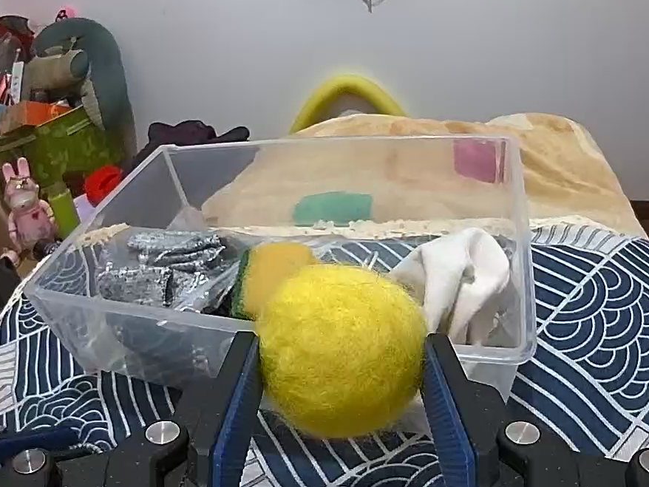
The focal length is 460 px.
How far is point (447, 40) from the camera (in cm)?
140.6
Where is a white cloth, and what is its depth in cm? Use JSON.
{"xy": [458, 274], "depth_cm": 18.8}
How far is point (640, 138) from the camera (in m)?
1.42
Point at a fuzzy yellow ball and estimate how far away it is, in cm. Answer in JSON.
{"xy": [343, 334], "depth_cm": 10.9}
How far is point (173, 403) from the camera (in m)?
0.23
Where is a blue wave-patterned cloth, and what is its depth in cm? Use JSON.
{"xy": [630, 364], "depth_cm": 18.7}
